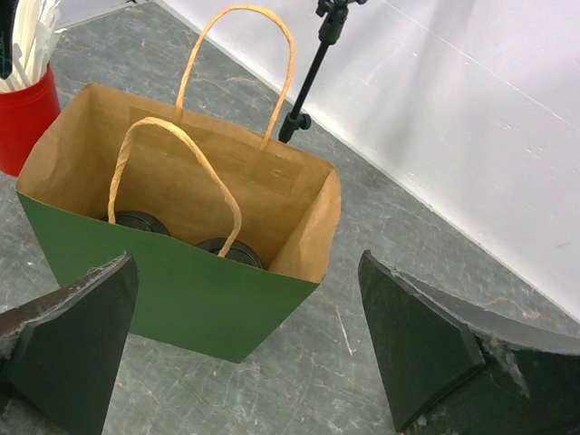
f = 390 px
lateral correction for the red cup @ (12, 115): left
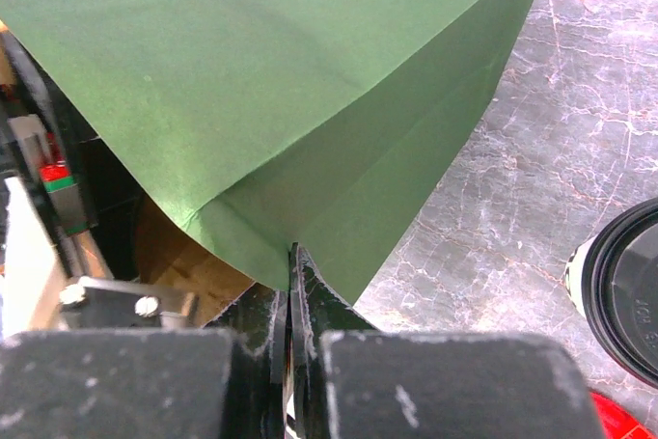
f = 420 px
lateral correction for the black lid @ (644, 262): right
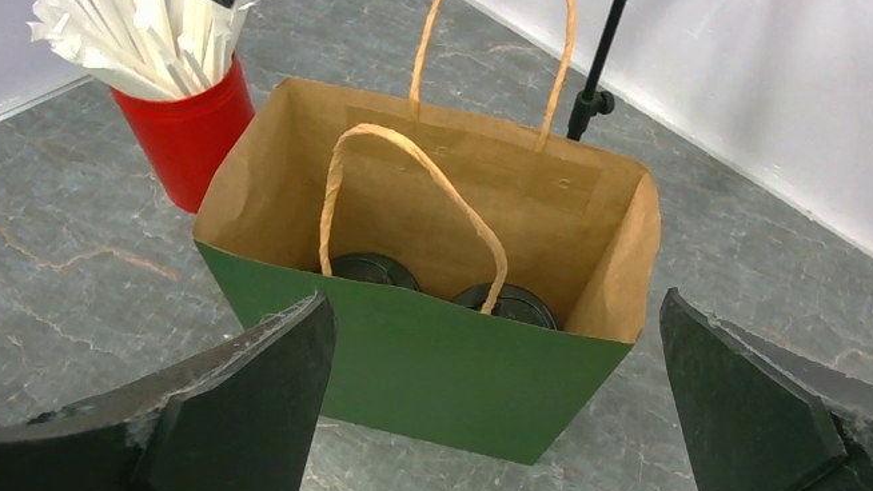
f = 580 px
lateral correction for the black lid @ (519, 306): right
